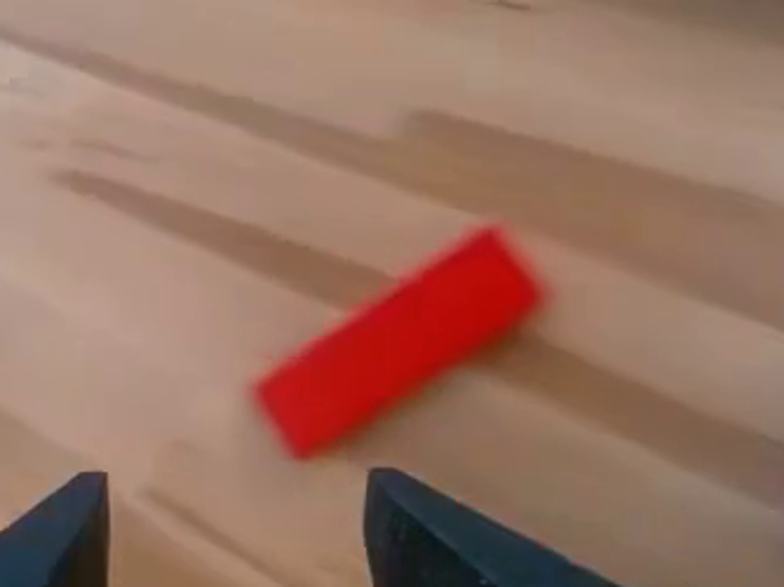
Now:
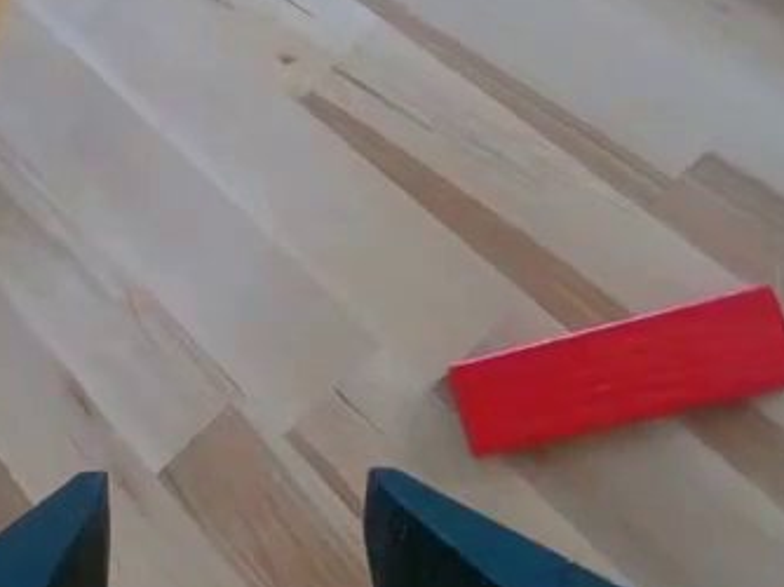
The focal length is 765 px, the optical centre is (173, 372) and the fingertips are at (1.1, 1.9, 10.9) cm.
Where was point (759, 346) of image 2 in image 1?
[508, 276]
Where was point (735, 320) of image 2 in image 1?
[481, 257]
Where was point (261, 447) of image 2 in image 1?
[125, 507]
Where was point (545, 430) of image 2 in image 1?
[358, 411]
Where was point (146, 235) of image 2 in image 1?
out of view
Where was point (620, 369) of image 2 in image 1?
[402, 334]
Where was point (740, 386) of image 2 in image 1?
[503, 317]
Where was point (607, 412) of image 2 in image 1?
[402, 378]
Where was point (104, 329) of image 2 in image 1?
out of view
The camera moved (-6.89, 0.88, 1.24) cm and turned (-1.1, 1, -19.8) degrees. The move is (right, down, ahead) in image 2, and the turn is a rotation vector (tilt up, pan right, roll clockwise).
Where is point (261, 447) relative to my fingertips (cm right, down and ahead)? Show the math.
Same point in image 1: (125, 507)
Lens distortion: small
Without the rotation = (125, 507) rotated by (1.1, -1, 19.8) degrees = (72, 466)
Parallax in x = 72 − 261 = -189 px
Pixels from centre = 72 − 173 = -101 px
Depth = (focal length × move right − pixels from centre × move ahead) ÷ parallax = (765 × (-6.89) − (-101) × 1.24) ÷ (-189) = (-5270.85 − (-125.24)) ÷ (-189) = -5145.61 ÷ (-189) = 27.2 cm
Right of the camera = (x − centre x) × depth ÷ focal length = (261 − 173) × 27.2 ÷ 765 = 3.1 cm
Down from the camera = (y − centre y) × depth ÷ focal length = (447 − 372) × 27.2 ÷ 765 = 2.7 cm
From the fingertips = (right, down, depth) − fingertips = (3.1, 2.7, 27.2) − (1.1, 1.9, 10.9) = (2.0, 0.8, 16.3) cm
Between the fingers? no
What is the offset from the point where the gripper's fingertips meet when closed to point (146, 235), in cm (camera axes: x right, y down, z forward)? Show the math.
Same point in image 1: out of view, so can't triangulate
Estimated depth ≈ 29.6 cm
Right of the camera = (x − centre x) × depth ÷ focal length = (146 − 173) × 29.6 ÷ 765 = -1.0 cm
Down from the camera = (y − centre y) × depth ÷ focal length = (235 − 372) × 29.6 ÷ 765 = -5.3 cm
From the fingertips = (right, down, depth) − fingertips = (-1.0, -5.3, 29.6) − (1.1, 1.9, 10.9) = (-2.1, -7.2, 18.7) cm
Between the fingers? no
